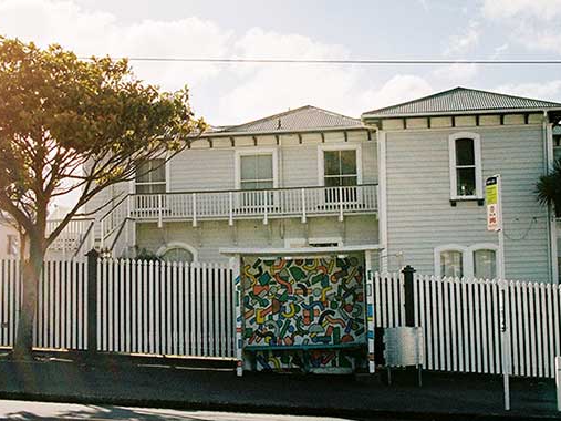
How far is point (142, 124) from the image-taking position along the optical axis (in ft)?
46.5

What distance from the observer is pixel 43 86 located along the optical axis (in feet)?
43.8

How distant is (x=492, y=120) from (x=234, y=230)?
8.29 meters

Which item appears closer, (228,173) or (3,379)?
(3,379)

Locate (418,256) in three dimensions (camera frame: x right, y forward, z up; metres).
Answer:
(3.91, 22.07, -1.30)

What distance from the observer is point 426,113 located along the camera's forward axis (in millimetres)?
21570

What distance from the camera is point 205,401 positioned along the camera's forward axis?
35.3ft

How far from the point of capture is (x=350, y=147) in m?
23.8

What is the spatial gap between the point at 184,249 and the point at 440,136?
8.50m

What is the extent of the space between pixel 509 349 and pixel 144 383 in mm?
6255

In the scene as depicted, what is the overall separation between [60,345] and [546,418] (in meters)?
8.68

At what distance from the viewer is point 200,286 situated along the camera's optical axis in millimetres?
14194

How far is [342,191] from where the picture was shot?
22.9 metres

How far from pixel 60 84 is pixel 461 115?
1202 centimetres

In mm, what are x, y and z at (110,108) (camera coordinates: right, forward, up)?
(-2965, 13676, 1781)

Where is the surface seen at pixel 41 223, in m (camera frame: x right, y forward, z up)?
(-4.40, 14.49, -0.23)

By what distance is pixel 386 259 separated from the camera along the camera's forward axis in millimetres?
22022

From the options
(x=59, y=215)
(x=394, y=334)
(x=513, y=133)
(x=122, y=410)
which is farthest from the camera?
(x=59, y=215)

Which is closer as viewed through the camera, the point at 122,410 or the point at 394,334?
the point at 122,410

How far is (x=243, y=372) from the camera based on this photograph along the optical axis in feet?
43.2

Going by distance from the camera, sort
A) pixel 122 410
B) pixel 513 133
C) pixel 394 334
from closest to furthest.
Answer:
pixel 122 410
pixel 394 334
pixel 513 133

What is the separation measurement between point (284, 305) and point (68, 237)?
11.1m

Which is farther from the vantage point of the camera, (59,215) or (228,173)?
(59,215)
